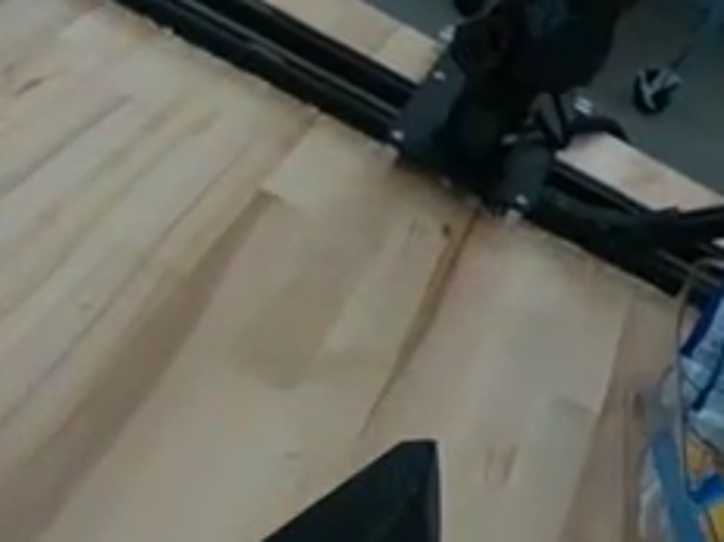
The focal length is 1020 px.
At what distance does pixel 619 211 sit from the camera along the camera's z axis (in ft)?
2.712

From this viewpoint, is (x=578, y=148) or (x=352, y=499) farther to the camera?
(x=578, y=148)

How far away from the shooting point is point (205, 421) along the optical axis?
0.582 metres

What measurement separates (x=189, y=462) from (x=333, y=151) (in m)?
0.315

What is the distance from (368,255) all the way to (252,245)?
0.270ft

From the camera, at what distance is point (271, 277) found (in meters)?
0.678

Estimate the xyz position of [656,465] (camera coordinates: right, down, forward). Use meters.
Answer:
(0.185, 0.122, 0.613)

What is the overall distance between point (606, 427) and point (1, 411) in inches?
14.69

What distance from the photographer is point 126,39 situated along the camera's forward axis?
2.661 feet

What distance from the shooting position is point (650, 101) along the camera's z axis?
307.1 centimetres

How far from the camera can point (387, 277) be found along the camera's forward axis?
28.14 inches

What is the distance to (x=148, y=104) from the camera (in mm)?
764

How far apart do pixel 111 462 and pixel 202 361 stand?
88 millimetres

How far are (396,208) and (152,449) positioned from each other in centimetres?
29.3

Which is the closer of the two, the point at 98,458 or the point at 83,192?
the point at 98,458

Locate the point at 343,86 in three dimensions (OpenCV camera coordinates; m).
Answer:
(-0.012, -0.149, 0.842)

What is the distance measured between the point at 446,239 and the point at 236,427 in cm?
25.2

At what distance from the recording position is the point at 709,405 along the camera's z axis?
1.976 ft

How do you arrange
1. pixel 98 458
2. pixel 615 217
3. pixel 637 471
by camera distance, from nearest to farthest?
1. pixel 98 458
2. pixel 637 471
3. pixel 615 217

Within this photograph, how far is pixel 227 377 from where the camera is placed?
1.998 ft

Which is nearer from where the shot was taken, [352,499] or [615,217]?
[352,499]

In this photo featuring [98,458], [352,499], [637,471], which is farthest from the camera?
[637,471]

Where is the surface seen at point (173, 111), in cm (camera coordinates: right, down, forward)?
(-13.1, -11.4, 76.8)
